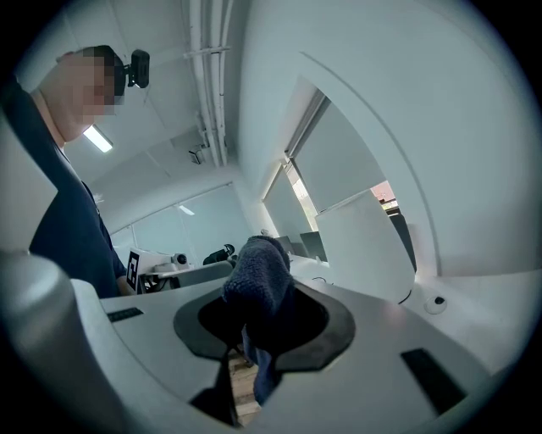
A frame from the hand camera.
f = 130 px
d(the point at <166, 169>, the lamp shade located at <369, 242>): 332.5 cm.
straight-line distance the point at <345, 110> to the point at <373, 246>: 53.8 cm.
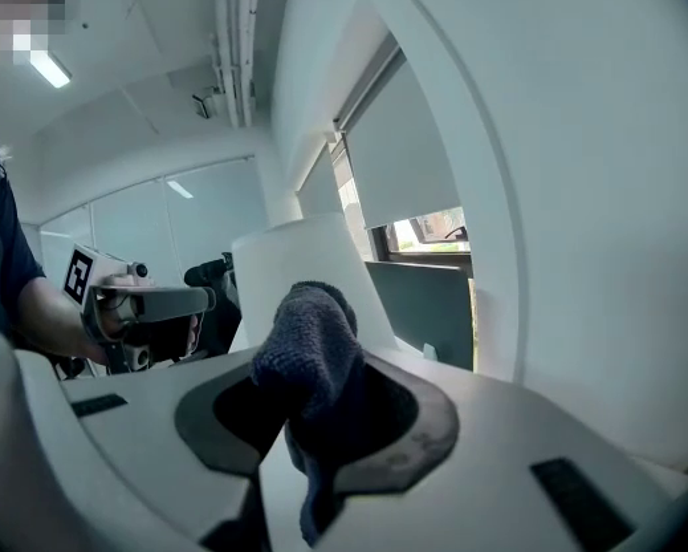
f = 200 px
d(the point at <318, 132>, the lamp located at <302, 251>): 126.6 cm.
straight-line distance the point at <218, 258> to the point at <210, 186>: 87.8 cm.
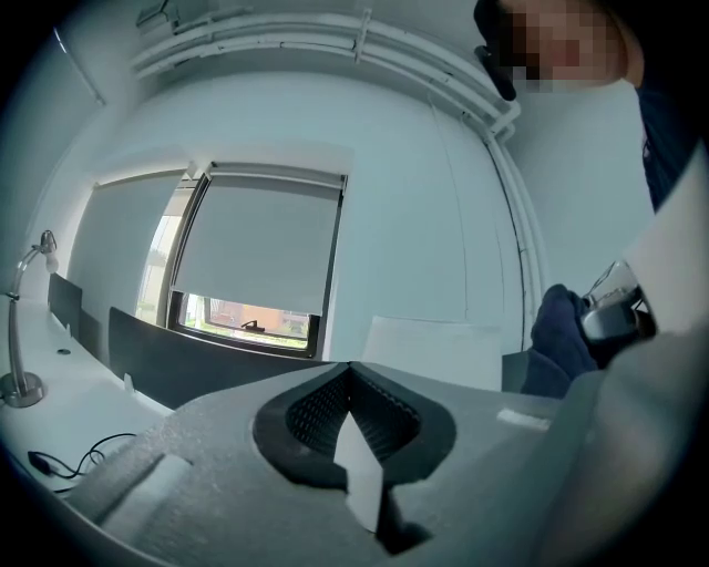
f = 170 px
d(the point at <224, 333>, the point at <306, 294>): 68.8 cm.
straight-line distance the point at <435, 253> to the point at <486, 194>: 66.7 cm.
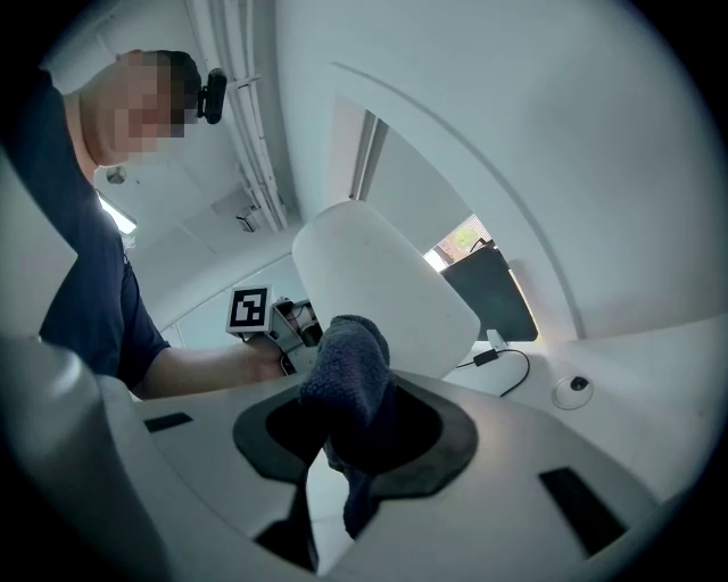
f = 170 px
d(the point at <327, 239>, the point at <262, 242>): 286.3 cm.
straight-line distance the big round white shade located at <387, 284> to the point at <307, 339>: 15.2 cm.
